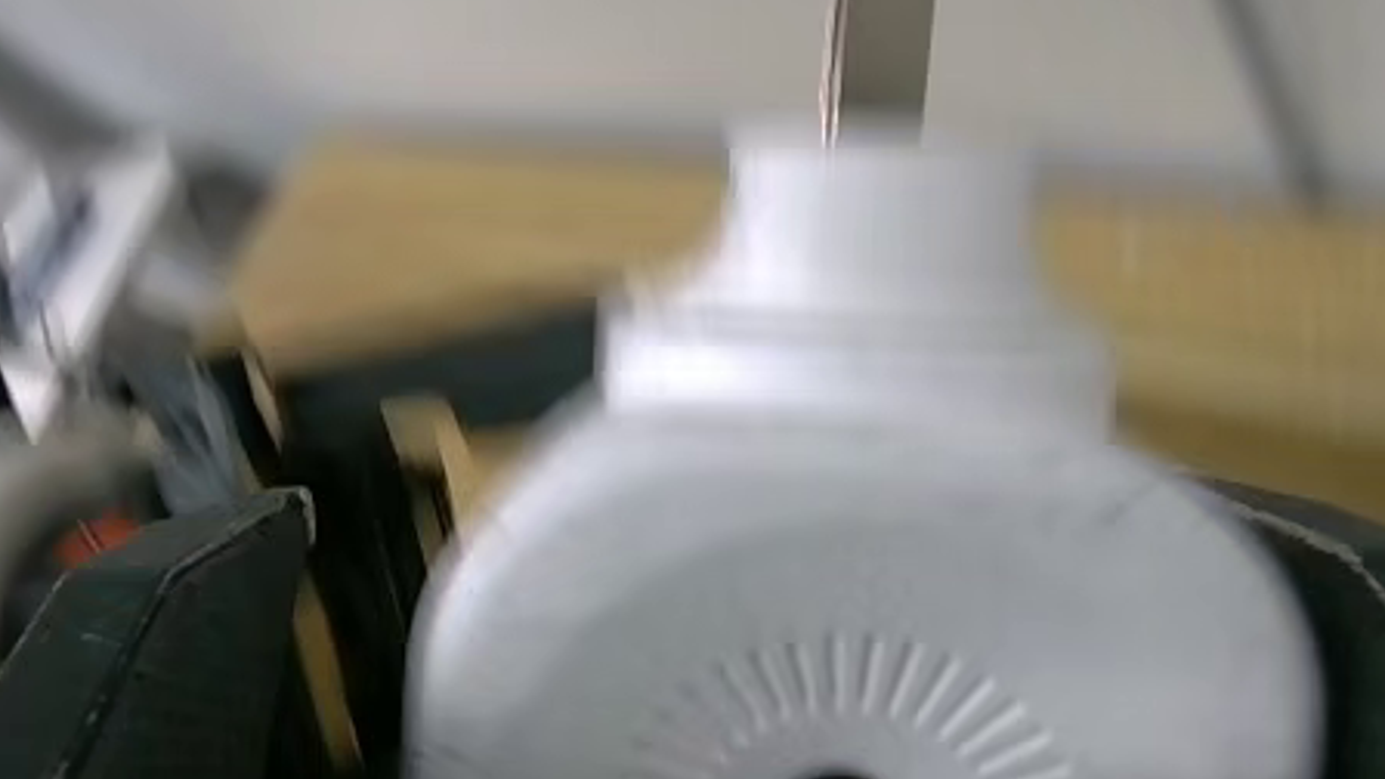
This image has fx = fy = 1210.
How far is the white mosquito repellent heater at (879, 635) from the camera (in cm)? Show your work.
Real span ≈ 5.4 cm
Opposite edges: (418, 635), (1306, 635)
Span in the image = 1306 - 418 = 888 px
Depth = focal length * real span / span in the image = 1210 * 5.4 / 888 = 7.4 cm
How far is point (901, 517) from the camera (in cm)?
7.3
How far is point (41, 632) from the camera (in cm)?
7.4
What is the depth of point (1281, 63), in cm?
28.3
